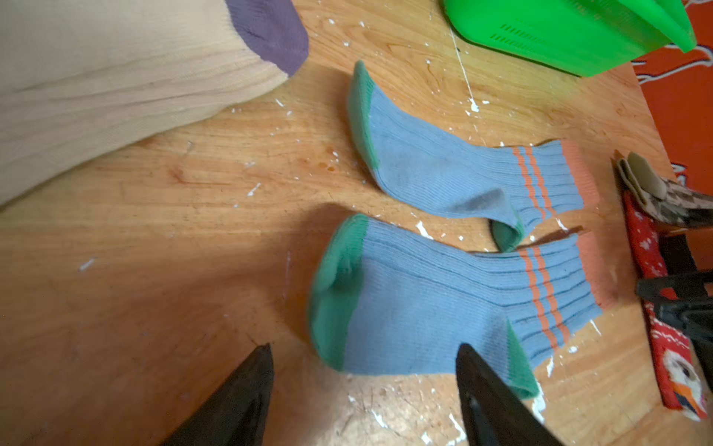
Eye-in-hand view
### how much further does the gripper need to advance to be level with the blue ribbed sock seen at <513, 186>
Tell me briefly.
145mm ahead.

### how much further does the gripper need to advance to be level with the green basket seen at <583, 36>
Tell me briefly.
242mm ahead.

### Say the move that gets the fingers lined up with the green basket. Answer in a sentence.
You'd go 227mm to the right and 126mm up.

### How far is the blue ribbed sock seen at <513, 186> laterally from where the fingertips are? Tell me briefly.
Approximately 135mm to the right.

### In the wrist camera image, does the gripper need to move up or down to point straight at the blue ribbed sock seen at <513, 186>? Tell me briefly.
Up, as the camera sees it.

